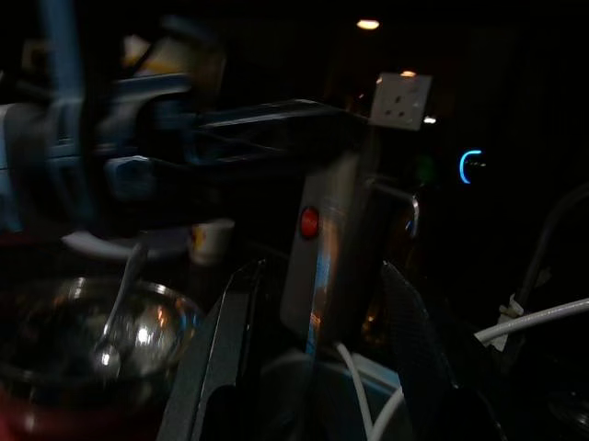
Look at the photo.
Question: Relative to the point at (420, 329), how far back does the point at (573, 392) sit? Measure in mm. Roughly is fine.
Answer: Approximately 386 millimeters.

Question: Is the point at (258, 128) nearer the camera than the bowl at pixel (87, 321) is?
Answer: Yes.

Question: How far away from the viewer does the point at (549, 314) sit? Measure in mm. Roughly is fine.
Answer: Approximately 355 millimeters.

